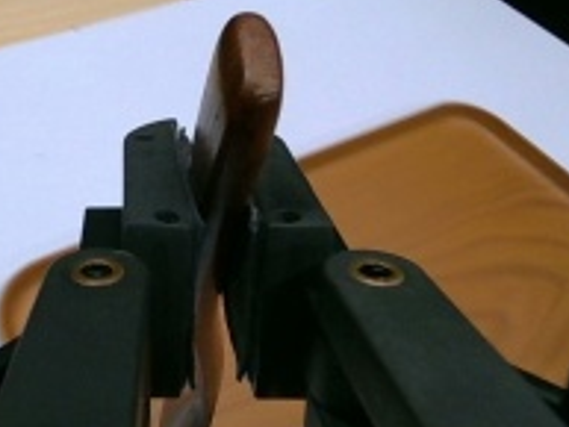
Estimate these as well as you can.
how far away is the spot at pixel (343, 30) from the brown spoon seen at (237, 101)
About 49 cm
the spot at pixel (381, 266) further from lens than the spot at pixel (490, 89)
True or false?
False
Let me know the depth of the brown spoon seen at (237, 101).
About 8 cm
Where along the depth axis is the spot at pixel (405, 201), counting from the camera?
About 43 cm
